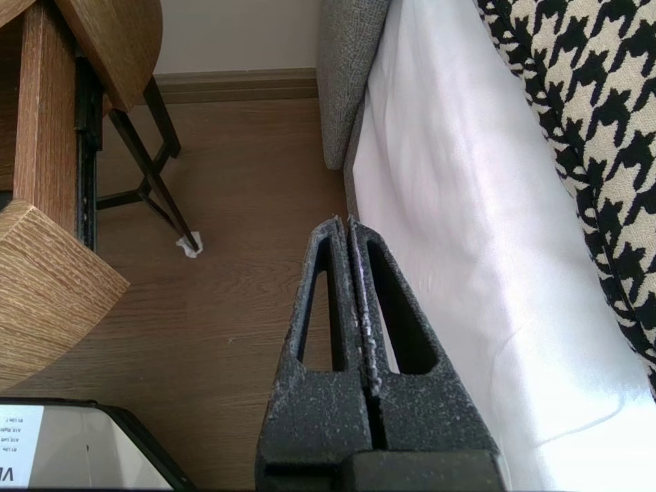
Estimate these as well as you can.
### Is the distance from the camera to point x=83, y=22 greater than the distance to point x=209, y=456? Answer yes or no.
no

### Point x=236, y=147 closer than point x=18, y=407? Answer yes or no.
no

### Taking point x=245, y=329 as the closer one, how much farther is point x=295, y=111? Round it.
19 centimetres

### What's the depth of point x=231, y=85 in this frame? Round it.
100 centimetres

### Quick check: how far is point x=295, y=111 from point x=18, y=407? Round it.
78 centimetres

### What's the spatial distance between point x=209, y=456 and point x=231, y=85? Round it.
78 centimetres

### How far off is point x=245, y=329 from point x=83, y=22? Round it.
65 centimetres

